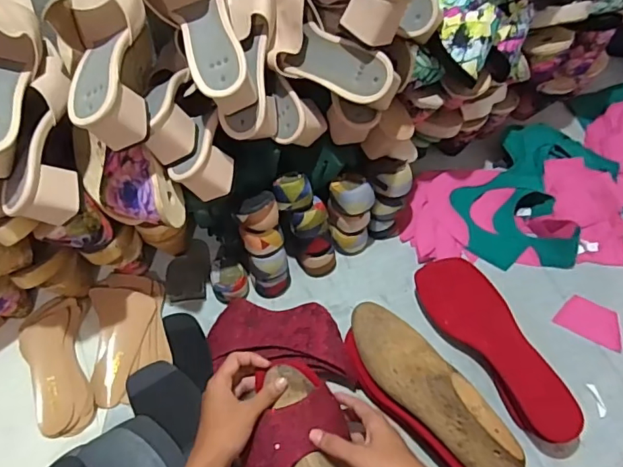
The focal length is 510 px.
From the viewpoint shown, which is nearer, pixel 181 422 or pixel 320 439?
pixel 320 439

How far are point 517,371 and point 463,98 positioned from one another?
340mm

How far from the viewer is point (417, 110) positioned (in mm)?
679

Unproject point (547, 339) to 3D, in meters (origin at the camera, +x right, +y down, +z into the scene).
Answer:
(0.299, 0.136, 0.692)

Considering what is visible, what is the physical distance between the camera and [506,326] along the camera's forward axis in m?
0.66

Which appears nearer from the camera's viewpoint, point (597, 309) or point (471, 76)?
point (471, 76)

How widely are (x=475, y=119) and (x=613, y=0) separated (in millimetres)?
231

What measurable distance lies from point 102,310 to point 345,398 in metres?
0.35

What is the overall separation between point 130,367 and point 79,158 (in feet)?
0.90

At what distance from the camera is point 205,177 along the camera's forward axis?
0.56 m

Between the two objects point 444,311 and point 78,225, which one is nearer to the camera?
point 78,225

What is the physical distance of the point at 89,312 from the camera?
68.2 centimetres

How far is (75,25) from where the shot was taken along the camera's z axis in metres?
0.55

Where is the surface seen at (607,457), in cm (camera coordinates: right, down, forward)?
(33.2, 25.4, 62.0)

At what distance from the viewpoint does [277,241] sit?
656 millimetres

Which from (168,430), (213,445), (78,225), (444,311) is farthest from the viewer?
(444,311)

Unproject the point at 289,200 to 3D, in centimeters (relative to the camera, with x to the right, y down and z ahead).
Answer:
(-3.1, -4.3, 65.2)

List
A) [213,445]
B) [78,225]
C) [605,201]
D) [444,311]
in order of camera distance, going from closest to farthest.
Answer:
[213,445] < [78,225] < [444,311] < [605,201]

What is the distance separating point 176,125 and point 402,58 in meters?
0.28

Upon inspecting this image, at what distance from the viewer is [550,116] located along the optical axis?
2.918 ft

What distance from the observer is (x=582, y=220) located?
0.75 meters

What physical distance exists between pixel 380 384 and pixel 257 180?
0.29 metres

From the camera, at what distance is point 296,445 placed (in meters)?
0.54
